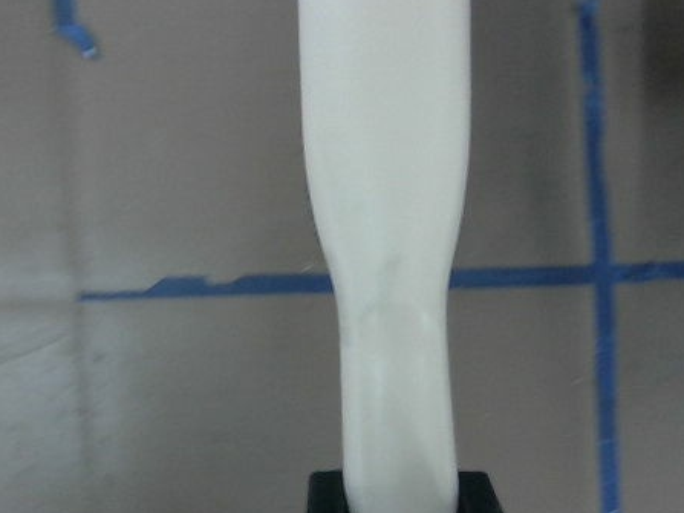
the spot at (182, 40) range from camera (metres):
0.327
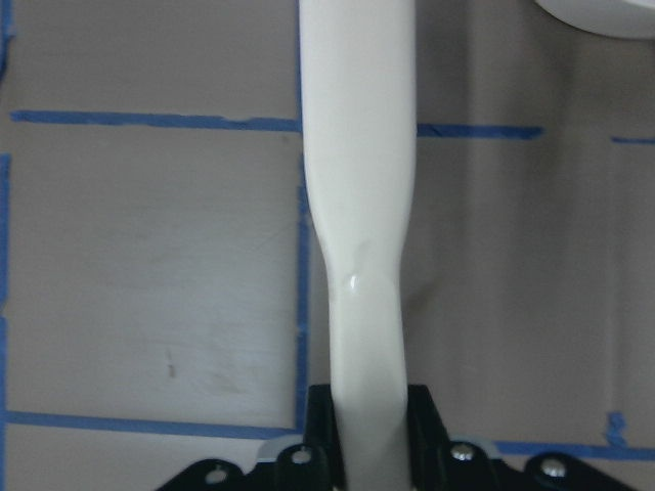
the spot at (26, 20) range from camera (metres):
0.378
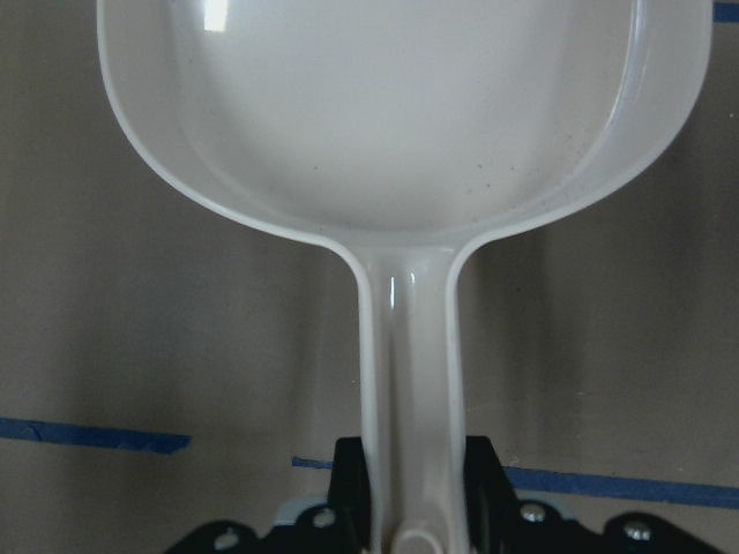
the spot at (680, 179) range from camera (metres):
0.261
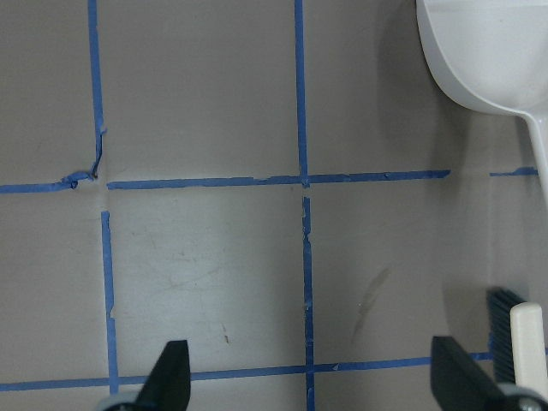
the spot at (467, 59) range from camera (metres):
0.491
